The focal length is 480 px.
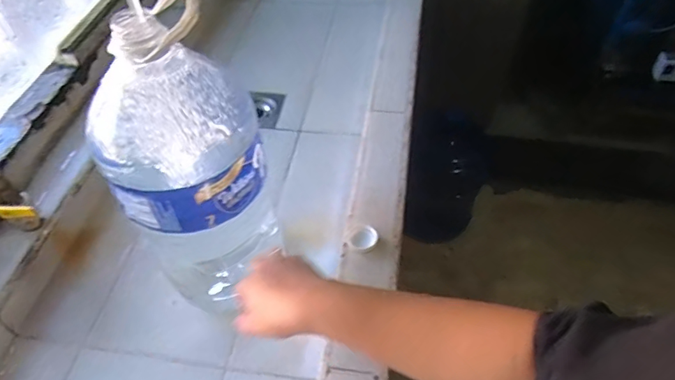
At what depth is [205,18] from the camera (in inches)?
43.09

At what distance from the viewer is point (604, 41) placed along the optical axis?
49.03 inches

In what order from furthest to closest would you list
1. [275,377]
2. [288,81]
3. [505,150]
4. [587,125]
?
[505,150] > [587,125] > [288,81] > [275,377]

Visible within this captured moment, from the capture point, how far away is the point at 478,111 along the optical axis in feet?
5.00

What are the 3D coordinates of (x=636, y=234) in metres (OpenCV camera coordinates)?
(1.045, 0.157, 1.662)

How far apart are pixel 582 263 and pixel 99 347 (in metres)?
1.54

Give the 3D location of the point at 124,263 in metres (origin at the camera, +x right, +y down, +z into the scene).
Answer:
(-0.317, 0.108, 0.706)

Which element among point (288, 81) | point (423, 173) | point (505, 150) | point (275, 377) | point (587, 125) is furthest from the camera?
point (505, 150)

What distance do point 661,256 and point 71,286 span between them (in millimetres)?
1763

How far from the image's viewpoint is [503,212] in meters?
1.63

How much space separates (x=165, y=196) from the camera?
0.46 m

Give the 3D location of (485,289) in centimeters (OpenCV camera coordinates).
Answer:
(46.7, 31.6, 150.5)

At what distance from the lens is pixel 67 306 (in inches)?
26.25

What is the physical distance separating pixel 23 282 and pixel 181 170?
1.142 feet

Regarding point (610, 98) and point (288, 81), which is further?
point (610, 98)

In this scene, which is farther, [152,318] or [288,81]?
[288,81]

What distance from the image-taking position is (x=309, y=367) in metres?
0.59

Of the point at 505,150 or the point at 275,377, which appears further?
the point at 505,150

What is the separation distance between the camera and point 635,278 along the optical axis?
162.5 centimetres

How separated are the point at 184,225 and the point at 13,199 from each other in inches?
11.91

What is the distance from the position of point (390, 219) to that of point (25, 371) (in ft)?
1.68

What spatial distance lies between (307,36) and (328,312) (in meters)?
0.77

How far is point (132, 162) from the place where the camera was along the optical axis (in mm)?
438
